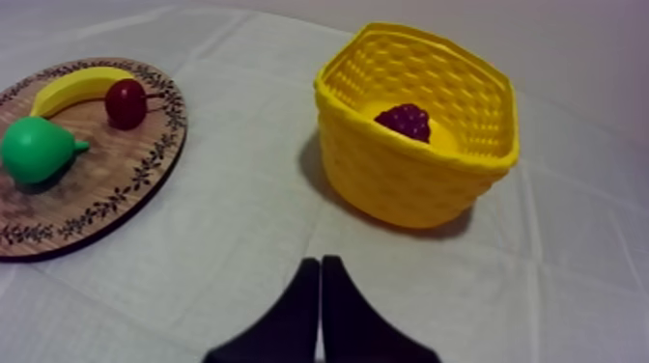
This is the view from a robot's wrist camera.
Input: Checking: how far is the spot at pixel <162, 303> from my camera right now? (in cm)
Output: Roughly 24.4 centimetres
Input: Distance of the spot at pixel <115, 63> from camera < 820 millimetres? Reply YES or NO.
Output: YES
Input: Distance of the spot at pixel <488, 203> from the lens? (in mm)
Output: Roughly 390 millimetres
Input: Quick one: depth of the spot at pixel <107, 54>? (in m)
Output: Roughly 0.435 metres
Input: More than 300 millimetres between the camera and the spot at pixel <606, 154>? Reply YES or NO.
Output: YES
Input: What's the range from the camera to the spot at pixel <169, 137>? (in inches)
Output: Roughly 13.4 inches
